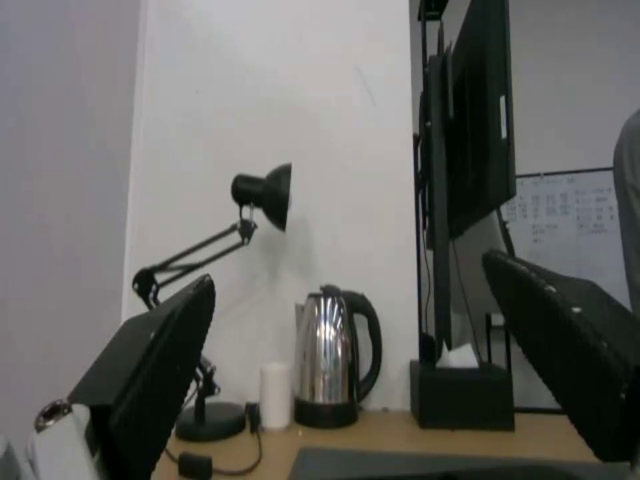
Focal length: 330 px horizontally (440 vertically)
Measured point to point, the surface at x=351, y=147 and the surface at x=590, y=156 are 271 cm apart.
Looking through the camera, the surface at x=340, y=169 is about 90 cm away.
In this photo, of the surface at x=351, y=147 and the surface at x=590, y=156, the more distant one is the surface at x=590, y=156.
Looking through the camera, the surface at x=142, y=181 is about 98 cm away.
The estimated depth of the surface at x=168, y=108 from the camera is 98 cm.
